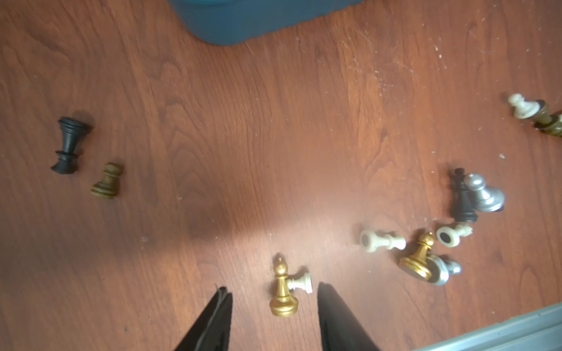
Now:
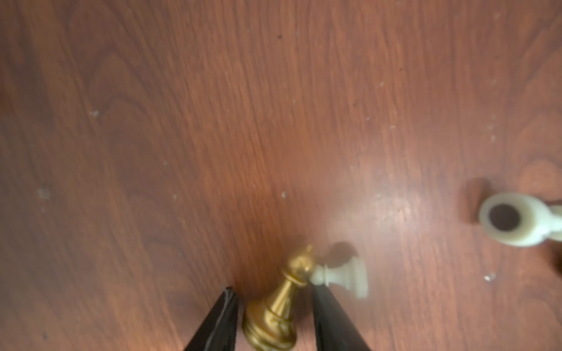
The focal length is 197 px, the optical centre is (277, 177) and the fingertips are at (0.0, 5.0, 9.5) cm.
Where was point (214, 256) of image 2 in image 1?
[235, 268]
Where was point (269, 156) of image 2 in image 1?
[263, 216]
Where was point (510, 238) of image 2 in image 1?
[367, 249]
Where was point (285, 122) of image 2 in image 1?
[270, 200]
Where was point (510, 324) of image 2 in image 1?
[384, 295]
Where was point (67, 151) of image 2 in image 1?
[162, 216]
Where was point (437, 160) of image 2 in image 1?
[338, 215]
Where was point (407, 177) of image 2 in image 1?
[326, 223]
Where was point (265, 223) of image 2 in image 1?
[261, 249]
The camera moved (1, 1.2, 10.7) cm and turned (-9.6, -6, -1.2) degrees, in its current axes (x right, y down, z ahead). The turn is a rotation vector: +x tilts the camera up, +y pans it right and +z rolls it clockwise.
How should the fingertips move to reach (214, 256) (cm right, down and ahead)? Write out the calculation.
In image 1: (235, 268)
Lens distortion: small
Corrected for the turn = (235, 268) rotated by (9.6, 6, 1.2) degrees = (257, 229)
Disparity in x = 257 − 214 = 43 px
Pixels from centre = 257 − 277 = -20 px
Depth = (focal length × move right − pixels from centre × move ahead) / disparity = (197 × 1 − (-20) × 10.7) / 43 = (197 − (-214)) / 43 = 411 / 43 = 9.6 cm
Right of the camera ≈ -3.1 cm
Down from the camera ≈ 3.6 cm
Offset = (right, down, depth) − fingertips = (-3.1, 3.6, 9.6) − (0.0, 5.0, 9.5) = (-3.1, -1.4, 0.1) cm
Would closing now pinch that exact spot? maybe
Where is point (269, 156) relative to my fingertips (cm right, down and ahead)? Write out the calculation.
In image 1: (263, 216)
Lens distortion: small, but non-square pixels can throw off triangulation
Depth by eye ≈ 9.2 cm
Right of the camera = (x − centre x) × depth / focal length = (269 − 277) × 9.2 / 197 = -0.4 cm
Down from the camera = (y − centre y) × depth / focal length = (156 − 177) × 9.2 / 197 = -1.0 cm
Offset = (right, down, depth) − fingertips = (-0.4, -1.0, 9.2) − (0.0, 5.0, 9.5) = (-0.4, -6.0, -0.3) cm
Would closing now pinch that exact spot? no
